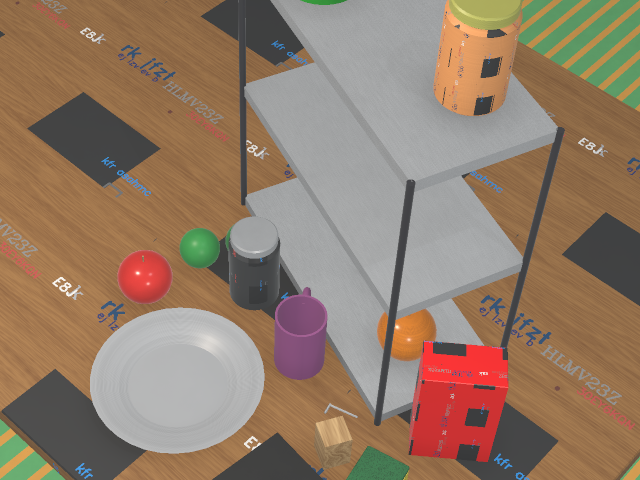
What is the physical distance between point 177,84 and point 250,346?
1.762 ft

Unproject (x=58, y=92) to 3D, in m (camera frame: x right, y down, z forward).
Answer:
(-0.413, -0.233, 1.999)

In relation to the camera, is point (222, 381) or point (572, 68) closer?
point (222, 381)

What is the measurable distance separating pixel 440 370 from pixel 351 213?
22.1 cm

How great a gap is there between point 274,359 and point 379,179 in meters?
0.288

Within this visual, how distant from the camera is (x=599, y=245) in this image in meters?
1.840

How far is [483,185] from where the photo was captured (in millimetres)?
1907

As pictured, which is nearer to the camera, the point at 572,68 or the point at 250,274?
the point at 250,274

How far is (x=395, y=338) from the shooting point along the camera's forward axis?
1.627 m

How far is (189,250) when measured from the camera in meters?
1.745

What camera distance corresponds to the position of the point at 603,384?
1.685 metres

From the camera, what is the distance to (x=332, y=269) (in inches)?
69.69

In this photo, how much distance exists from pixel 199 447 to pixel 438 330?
1.196 feet

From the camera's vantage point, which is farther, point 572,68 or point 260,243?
point 572,68

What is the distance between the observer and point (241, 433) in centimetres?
161.5

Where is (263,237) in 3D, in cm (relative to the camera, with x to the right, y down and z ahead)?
(-7.4, -0.3, 165.8)

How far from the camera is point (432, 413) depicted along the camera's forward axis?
5.003 feet
